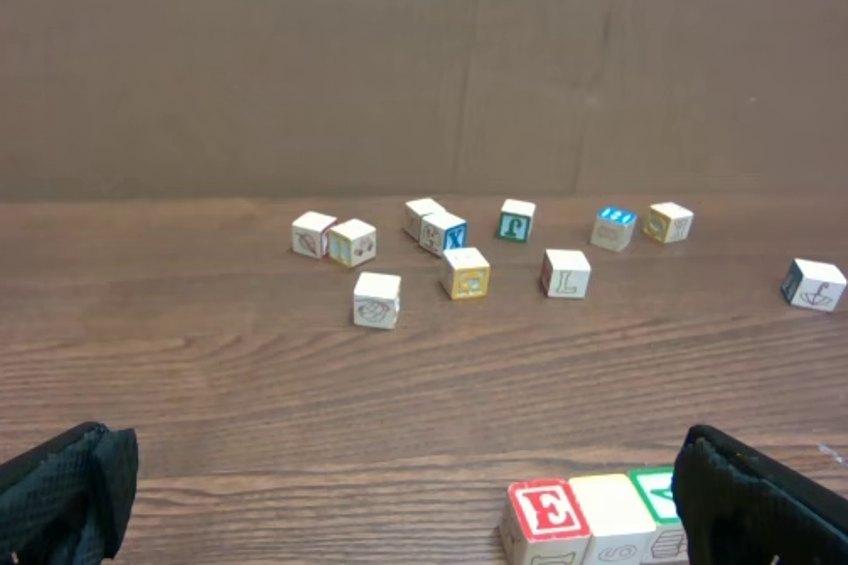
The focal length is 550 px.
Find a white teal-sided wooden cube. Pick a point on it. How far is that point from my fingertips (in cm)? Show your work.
Where the fingertips would meet: at (376, 457), depth ≈ 9.5 cm
White teal-sided wooden cube: at (813, 285), depth ≈ 43.8 cm
Ahead = object depth − fingertip depth = 43.8 − 9.5 = 34.3 cm
Right of the fingertips ≈ 34.9 cm
Down from the fingertips ≈ -1.5 cm
Distance = √(ahead² + right² + down²) = √(34.3² + 34.9² + (-1.5)²) = 49.0 cm
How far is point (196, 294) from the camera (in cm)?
44.1
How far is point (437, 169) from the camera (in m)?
0.62
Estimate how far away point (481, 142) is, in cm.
61.1
